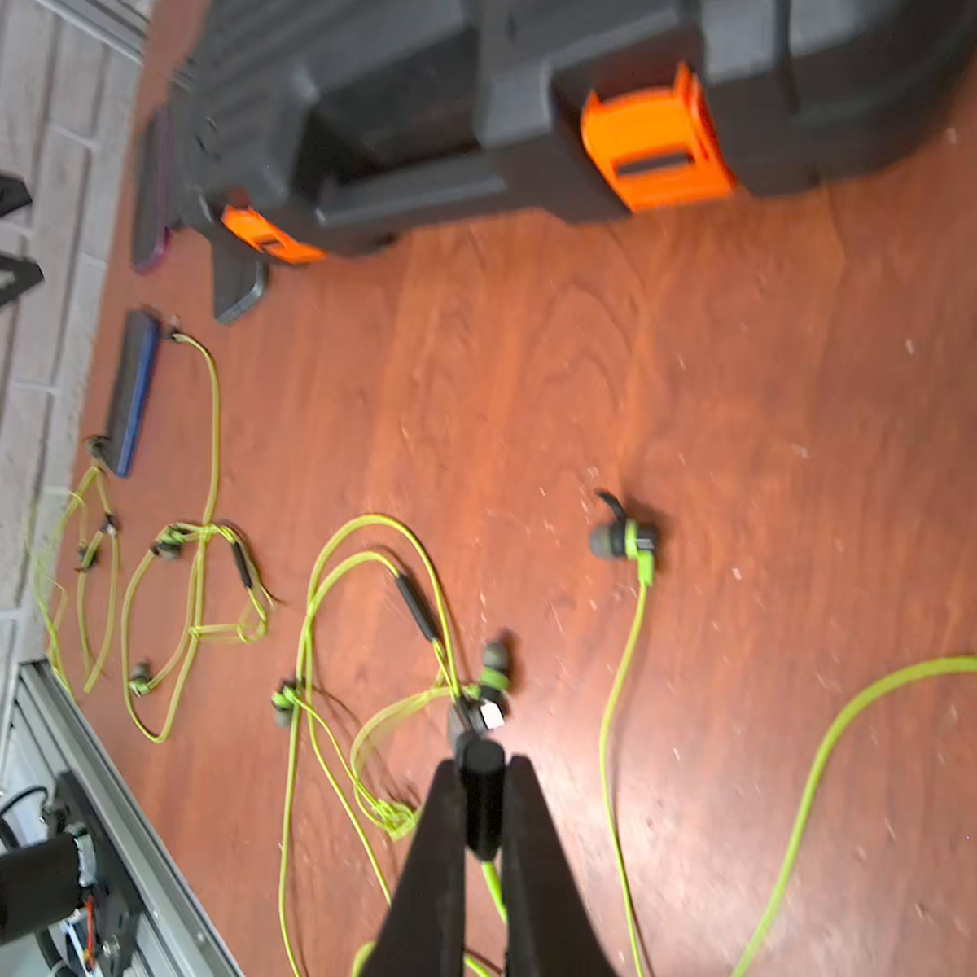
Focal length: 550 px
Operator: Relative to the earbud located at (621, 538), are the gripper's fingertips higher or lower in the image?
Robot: Lower.
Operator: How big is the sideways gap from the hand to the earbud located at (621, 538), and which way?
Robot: Right: 0.047 m.
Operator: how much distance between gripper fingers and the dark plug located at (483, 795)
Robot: 0.014 m.
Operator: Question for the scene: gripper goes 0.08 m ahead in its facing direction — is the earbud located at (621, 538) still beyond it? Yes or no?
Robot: Yes.
